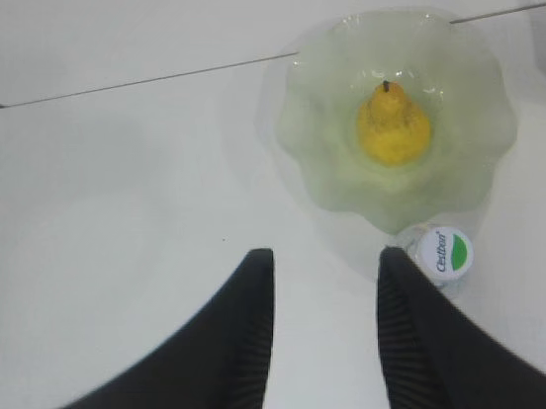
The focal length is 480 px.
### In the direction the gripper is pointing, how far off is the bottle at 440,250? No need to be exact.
0.15 meters

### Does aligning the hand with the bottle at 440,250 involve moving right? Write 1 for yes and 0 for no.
1

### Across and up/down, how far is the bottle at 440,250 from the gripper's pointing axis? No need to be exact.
0.07 meters right / 0.08 meters down

